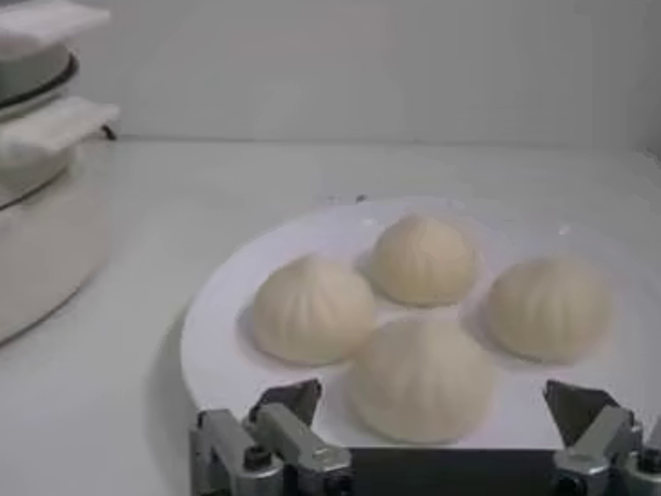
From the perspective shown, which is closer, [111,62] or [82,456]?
[82,456]

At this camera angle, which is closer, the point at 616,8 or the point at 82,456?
the point at 82,456

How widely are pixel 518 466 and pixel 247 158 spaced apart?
0.564m

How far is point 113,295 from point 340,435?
9.00 inches

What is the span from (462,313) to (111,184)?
0.392 meters

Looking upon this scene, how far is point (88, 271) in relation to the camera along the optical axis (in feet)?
1.526

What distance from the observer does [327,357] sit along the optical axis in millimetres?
361

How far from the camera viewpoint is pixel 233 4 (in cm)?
63.8

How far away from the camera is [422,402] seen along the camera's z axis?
0.292 metres

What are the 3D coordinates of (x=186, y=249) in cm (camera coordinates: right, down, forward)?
(-11.8, 0.2, 51.6)

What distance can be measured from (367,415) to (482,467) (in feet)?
0.524

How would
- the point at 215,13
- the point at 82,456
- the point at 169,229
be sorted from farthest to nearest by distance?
the point at 215,13, the point at 169,229, the point at 82,456

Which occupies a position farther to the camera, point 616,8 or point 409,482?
point 616,8

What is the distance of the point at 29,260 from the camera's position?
0.409 meters

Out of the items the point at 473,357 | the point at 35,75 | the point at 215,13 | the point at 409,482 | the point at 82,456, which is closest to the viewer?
the point at 409,482

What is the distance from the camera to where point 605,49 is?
607 mm

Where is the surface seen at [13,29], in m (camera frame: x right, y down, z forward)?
(-0.162, -0.112, 0.329)

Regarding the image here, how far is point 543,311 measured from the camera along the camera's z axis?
1.097 ft

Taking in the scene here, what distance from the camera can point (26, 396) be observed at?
375 mm

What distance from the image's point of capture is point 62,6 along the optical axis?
14.85 inches

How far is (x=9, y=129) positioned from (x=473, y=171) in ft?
1.457

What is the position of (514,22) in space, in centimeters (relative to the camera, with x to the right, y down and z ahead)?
(19.4, -23.7, 60.6)

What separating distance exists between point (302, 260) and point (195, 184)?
0.280 m
